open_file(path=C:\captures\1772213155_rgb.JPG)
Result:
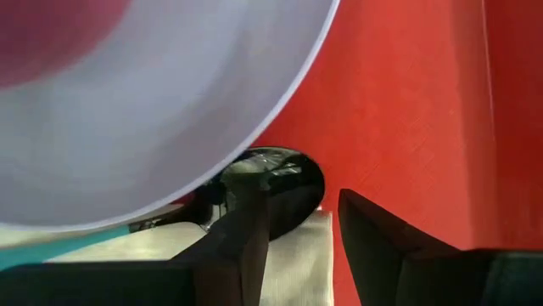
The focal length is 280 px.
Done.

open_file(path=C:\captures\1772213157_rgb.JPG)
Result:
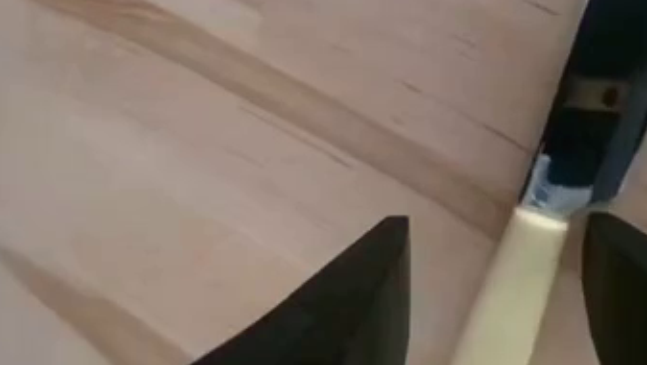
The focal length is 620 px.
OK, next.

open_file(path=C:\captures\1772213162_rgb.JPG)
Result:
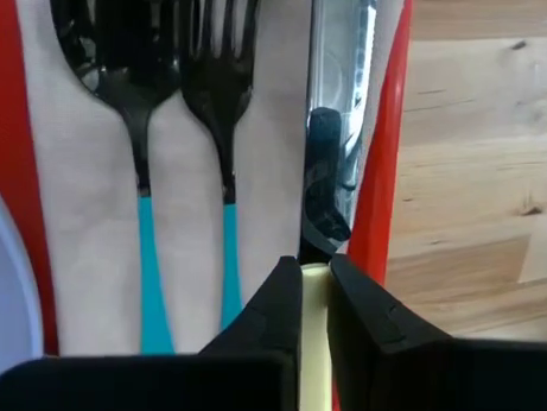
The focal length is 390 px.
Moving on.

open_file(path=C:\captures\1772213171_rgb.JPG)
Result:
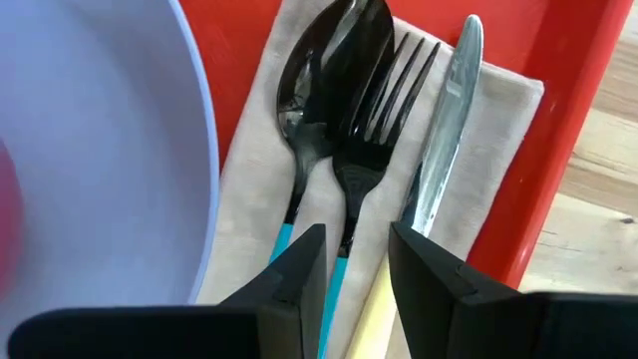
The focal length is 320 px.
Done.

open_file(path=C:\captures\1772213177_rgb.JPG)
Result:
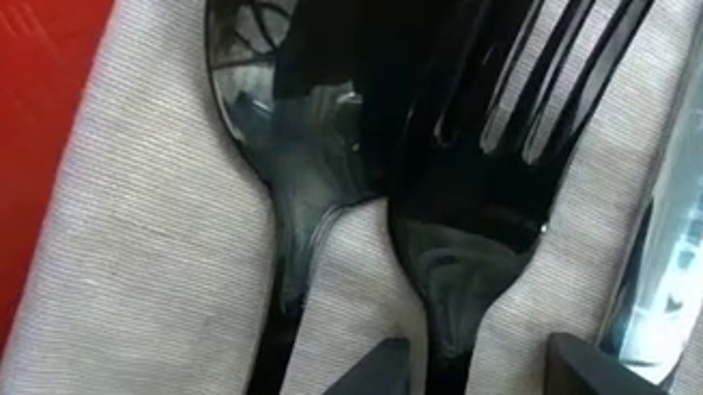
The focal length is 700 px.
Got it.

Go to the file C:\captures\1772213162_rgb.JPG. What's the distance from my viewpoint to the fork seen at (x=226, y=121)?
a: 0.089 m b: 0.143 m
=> b
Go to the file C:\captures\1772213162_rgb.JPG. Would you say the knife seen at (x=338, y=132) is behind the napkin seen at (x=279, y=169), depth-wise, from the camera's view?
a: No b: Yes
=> a
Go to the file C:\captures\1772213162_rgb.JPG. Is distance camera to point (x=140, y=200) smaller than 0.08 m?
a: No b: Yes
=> a
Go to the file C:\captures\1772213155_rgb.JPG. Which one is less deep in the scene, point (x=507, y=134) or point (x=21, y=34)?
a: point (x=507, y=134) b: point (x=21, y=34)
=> a
